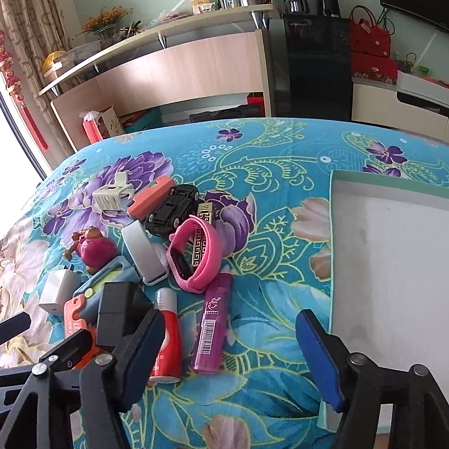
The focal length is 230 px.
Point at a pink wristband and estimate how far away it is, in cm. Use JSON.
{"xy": [194, 282], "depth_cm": 17.8}
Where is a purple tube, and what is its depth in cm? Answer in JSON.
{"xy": [213, 324], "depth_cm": 16.1}
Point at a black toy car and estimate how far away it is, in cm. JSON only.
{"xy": [179, 204], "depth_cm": 23.7}
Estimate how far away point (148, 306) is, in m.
0.172
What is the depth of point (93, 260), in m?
0.203
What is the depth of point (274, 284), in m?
0.185
